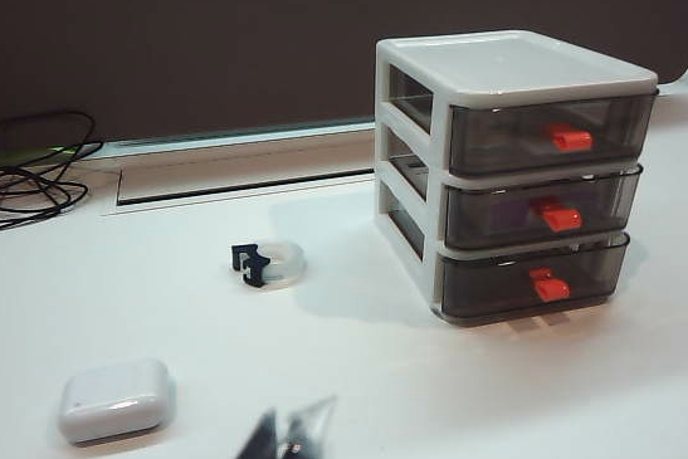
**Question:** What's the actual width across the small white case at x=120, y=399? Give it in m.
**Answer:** That'd be about 0.036 meters.

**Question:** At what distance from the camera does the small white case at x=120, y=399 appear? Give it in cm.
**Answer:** I'd say 30.0 centimeters.

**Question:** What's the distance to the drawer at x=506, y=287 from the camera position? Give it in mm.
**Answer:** Estimated at 366 millimeters.

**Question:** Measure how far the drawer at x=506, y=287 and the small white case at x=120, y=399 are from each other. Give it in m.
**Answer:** Somewhere around 0.236 meters.

